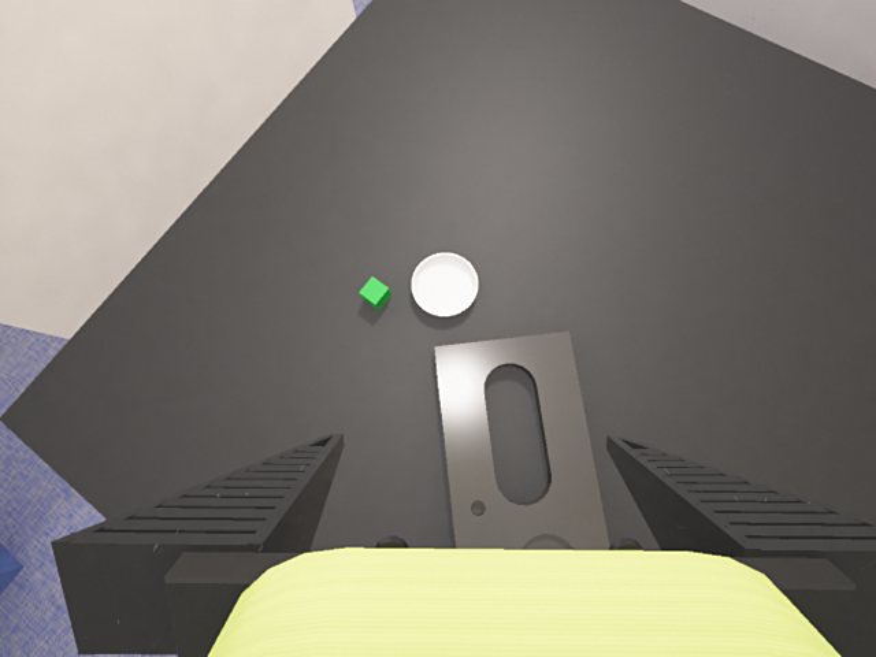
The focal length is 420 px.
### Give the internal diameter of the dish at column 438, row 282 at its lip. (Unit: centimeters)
6

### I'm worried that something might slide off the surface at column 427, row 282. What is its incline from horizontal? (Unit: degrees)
1

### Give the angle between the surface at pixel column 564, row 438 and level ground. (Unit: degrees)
0

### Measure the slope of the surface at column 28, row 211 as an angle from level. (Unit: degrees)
90

